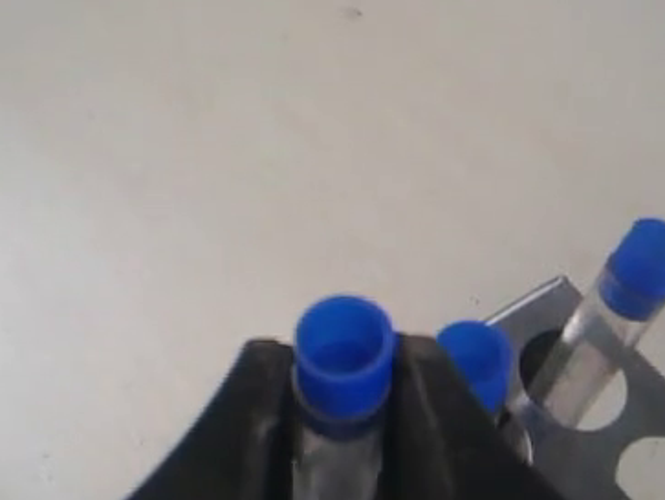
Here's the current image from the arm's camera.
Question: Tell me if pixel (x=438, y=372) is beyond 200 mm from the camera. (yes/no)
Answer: No.

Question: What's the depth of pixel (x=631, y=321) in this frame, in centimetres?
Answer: About 16.3 cm from the camera.

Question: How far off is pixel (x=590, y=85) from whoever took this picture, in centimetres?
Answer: Roughly 35.7 cm from the viewpoint.

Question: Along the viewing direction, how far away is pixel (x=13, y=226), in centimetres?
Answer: The depth is 28.9 cm.

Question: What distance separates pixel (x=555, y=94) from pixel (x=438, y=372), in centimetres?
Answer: It comes to 26.8 cm.

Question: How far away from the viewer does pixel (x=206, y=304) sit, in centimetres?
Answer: I'd say 27.8 cm.

